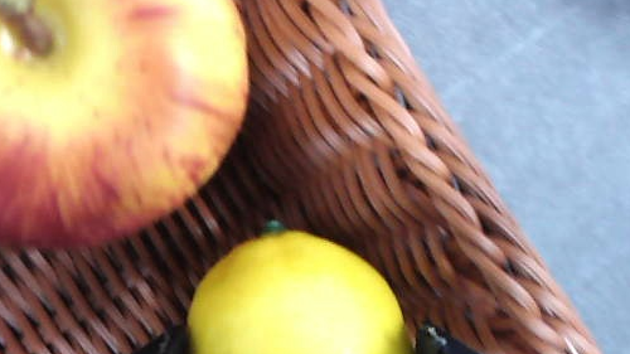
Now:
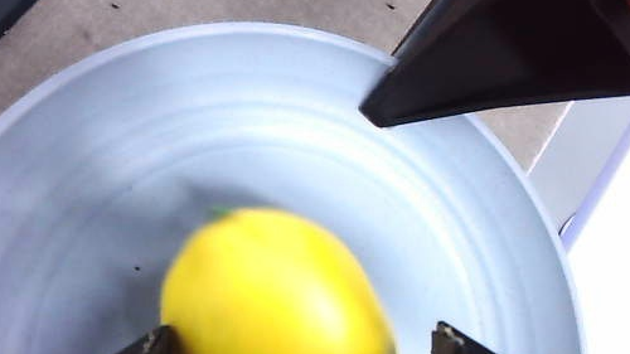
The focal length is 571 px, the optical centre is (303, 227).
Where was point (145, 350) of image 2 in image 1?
on the gripper
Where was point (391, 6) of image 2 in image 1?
out of view
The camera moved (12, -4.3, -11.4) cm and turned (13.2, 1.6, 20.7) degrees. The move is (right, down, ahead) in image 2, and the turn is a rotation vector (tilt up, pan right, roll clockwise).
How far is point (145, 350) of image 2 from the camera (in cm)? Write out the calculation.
Same point in image 1: it moves with the camera, so can't triangulate
Depth by eye ≈ 11.5 cm
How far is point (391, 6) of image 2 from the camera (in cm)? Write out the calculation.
Same point in image 1: out of view, so can't triangulate
Depth by eye ≈ 36.7 cm
